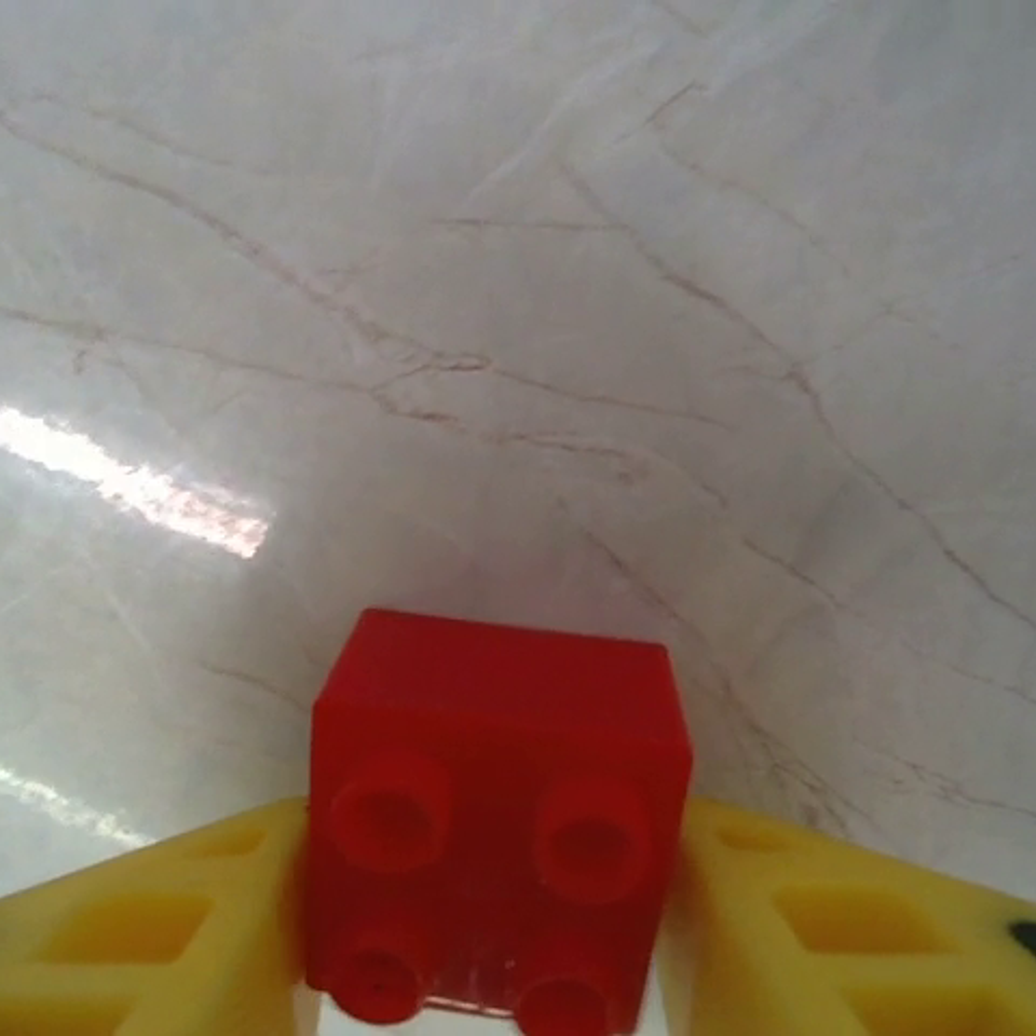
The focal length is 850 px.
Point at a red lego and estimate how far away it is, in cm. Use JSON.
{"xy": [499, 767], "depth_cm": 7.2}
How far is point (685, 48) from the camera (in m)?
0.069
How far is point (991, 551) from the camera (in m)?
0.079
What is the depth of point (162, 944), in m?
0.072
